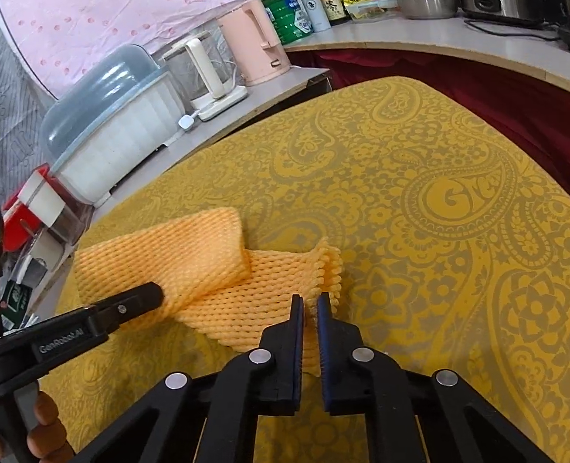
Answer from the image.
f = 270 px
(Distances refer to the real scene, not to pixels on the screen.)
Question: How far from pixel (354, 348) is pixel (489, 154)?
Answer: approximately 19.9 centimeters

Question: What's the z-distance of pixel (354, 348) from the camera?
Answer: approximately 8.2 centimeters

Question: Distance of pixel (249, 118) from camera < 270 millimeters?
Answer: no

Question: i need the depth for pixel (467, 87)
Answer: approximately 37.7 centimeters

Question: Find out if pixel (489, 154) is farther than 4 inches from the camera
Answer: yes

